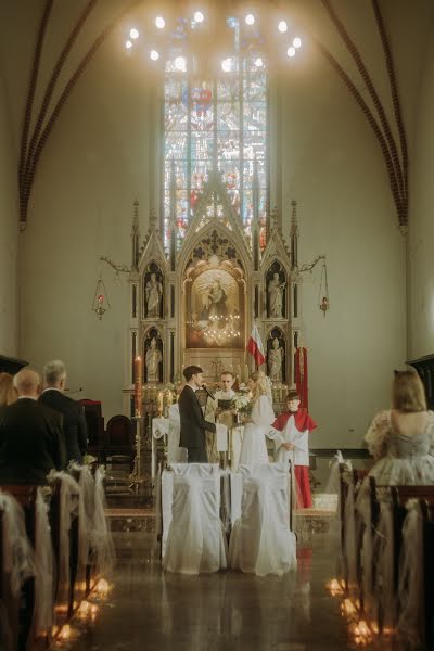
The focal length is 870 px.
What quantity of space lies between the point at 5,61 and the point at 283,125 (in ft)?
20.4

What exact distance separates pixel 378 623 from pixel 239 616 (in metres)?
1.10

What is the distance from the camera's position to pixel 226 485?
8.96 metres

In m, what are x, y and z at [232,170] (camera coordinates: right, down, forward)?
(0.36, -3.54, 19.83)

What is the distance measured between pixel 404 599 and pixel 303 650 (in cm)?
79

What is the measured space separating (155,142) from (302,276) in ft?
14.8

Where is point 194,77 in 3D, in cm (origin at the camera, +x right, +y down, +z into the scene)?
(-52, -574, 2008)

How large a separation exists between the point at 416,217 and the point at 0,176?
8.80 metres

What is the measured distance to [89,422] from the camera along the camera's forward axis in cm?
1694

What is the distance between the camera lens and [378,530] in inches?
233

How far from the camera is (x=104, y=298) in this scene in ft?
63.0

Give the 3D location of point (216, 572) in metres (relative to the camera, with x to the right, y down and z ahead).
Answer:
(-0.01, 2.33, 8.18)

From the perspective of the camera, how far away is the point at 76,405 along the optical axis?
7.04 m

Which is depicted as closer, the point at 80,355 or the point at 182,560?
the point at 182,560

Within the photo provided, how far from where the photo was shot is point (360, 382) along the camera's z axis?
754 inches

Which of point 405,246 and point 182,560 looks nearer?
point 182,560

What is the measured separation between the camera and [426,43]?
18188 mm

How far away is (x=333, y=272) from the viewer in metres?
19.4

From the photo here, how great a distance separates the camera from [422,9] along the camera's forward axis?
17.9 metres

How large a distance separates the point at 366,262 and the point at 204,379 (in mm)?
4803

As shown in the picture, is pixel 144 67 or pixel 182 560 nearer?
pixel 182 560
